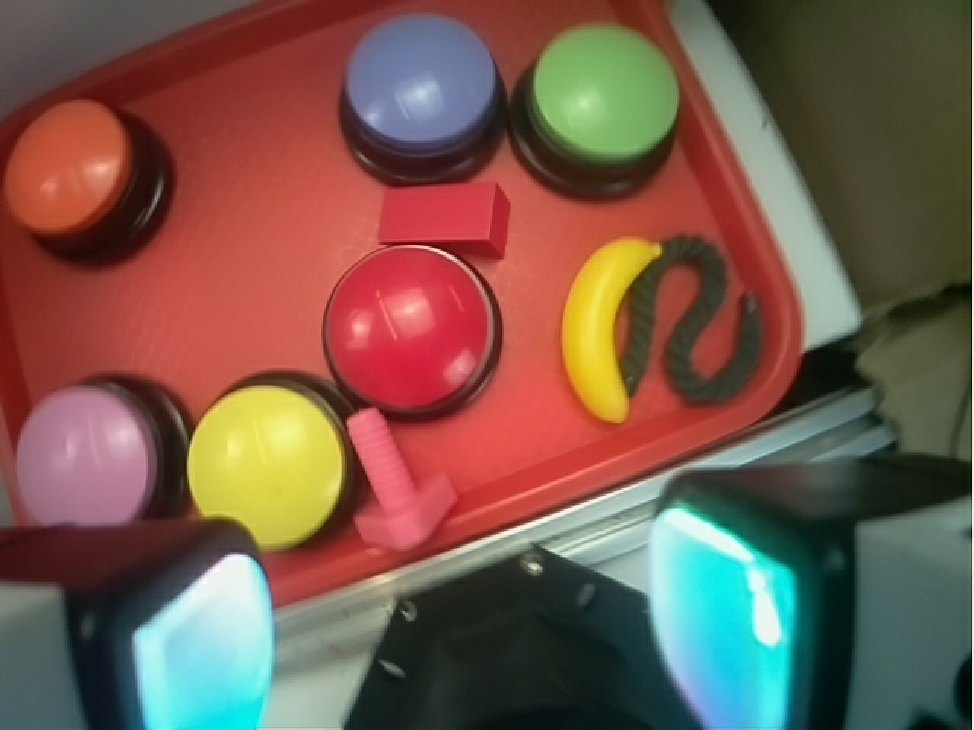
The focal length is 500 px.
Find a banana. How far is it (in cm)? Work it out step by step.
Position in the image: (595, 323)
Edge pixels: (586, 407), (620, 239)
Size in pixels = sqrt((620 - 586)^2 + (407 - 239)^2) = 171 px
Actual size ≈ 8.2 cm
Depth = focal length * actual size / size in pixels = 500 * 8.2 / 171 = 24.0 cm
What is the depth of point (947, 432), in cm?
23.1
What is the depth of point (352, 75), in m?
0.23
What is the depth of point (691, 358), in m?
0.25
